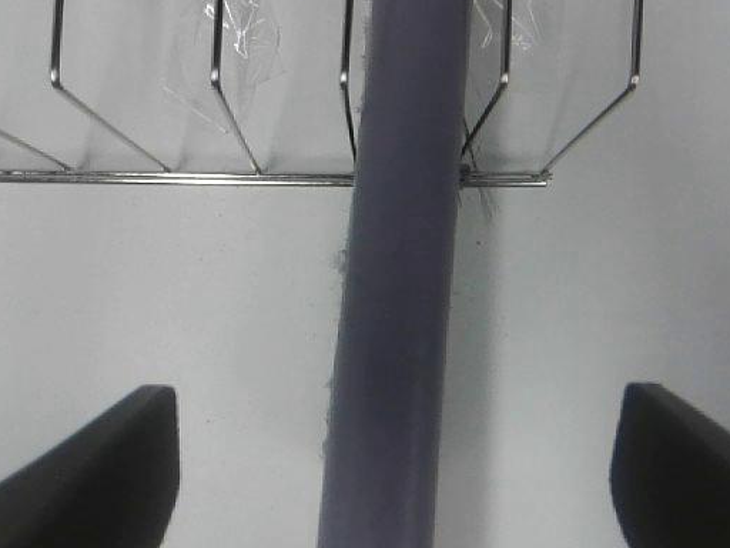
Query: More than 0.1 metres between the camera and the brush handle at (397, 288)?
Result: yes
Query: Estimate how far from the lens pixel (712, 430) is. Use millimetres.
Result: 100 millimetres
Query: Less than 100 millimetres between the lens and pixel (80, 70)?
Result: no
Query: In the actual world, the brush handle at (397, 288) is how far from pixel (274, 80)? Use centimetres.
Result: 14.2 centimetres
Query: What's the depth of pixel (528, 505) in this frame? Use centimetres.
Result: 28.0 centimetres
